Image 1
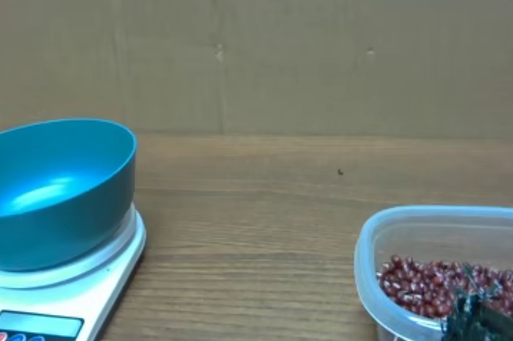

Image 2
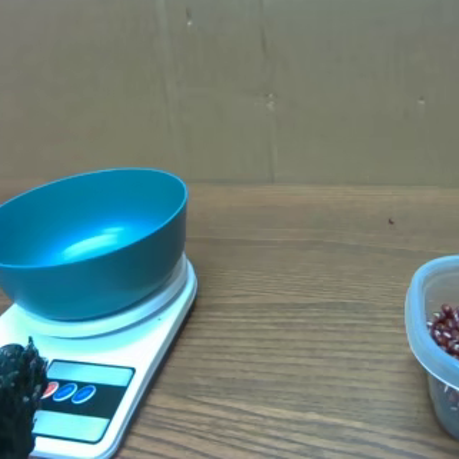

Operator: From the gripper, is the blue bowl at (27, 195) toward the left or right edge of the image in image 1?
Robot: left
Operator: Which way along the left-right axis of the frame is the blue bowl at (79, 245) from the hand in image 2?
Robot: left
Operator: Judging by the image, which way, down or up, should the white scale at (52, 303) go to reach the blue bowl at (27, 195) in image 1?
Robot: up
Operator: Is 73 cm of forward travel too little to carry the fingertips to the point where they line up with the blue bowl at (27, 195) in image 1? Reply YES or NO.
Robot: NO.
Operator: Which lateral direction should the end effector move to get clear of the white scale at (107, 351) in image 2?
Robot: right
